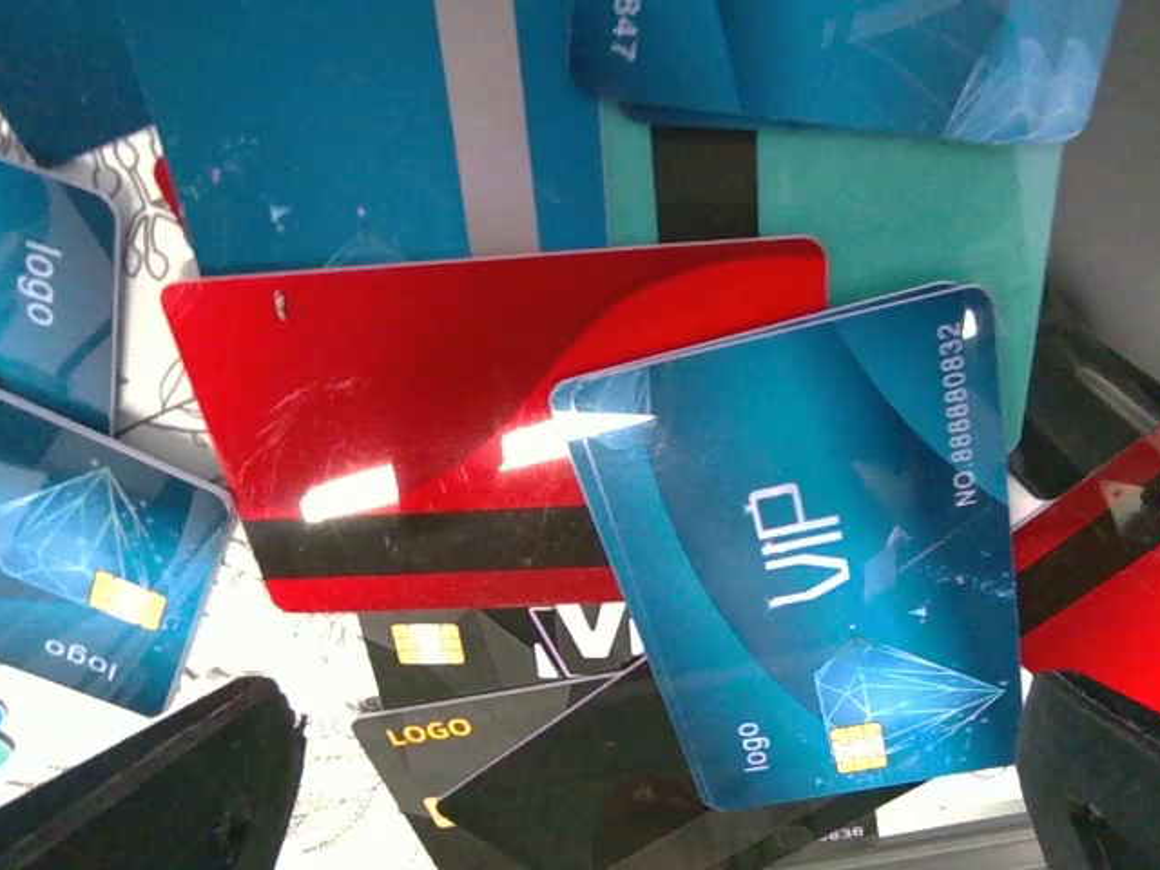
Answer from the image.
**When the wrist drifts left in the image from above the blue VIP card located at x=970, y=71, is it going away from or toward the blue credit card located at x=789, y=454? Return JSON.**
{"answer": "toward"}

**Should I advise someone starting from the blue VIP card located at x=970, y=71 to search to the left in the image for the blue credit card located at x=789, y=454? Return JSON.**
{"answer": "yes"}

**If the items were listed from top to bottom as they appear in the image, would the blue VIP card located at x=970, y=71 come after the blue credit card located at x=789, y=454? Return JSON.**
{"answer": "no"}

